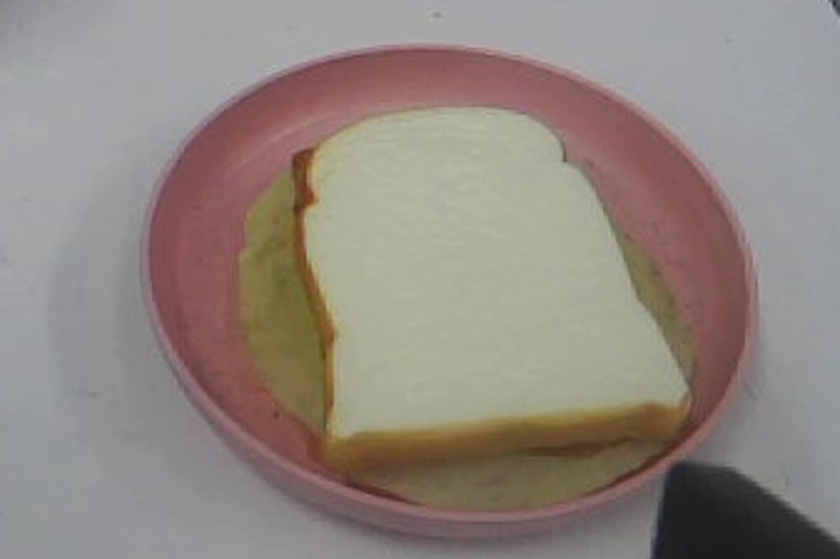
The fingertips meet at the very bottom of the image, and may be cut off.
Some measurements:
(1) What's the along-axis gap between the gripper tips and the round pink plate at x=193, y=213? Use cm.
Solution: approx. 32.3 cm
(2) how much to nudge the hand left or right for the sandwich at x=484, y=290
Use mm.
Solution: 67 mm right
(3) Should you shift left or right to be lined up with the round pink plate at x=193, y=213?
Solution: left
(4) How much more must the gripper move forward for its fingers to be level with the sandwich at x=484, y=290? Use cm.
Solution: approx. 25.3 cm
